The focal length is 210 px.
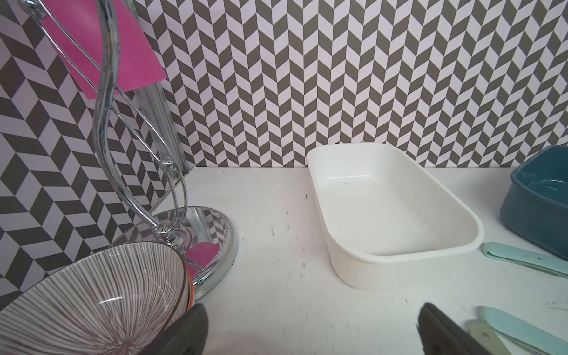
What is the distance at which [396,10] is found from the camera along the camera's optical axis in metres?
0.347

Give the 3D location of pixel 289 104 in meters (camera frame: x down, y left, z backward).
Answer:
(-0.136, -0.016, -0.434)

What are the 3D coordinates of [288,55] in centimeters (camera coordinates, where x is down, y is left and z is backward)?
(-20.5, -1.2, -39.6)

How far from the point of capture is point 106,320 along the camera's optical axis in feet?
0.588

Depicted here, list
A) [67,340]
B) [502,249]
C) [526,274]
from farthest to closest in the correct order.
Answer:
1. [502,249]
2. [526,274]
3. [67,340]

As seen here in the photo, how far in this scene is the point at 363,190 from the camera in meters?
0.352

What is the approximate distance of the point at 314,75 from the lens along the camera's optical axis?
404mm

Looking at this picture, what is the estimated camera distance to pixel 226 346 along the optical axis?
18.7 centimetres

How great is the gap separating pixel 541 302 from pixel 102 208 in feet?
1.826

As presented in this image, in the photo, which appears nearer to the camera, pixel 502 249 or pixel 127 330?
pixel 127 330

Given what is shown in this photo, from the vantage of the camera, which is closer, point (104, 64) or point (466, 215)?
point (104, 64)

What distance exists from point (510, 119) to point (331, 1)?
41.5cm

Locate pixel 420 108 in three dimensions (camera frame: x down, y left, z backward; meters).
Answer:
(-0.129, -0.275, -0.408)

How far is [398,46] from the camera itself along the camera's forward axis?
1.209 feet

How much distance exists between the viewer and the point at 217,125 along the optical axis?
1.547 feet

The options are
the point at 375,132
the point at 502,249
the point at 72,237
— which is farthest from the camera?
the point at 375,132

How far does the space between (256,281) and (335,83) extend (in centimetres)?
35.0

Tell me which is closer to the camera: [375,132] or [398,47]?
[398,47]

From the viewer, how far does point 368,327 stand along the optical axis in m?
0.189

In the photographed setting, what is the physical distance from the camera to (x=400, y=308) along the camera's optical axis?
0.198 metres

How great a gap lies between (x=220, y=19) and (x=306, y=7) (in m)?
0.147

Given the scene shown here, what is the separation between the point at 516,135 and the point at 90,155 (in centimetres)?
76.9

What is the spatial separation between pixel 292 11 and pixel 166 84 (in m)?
0.266
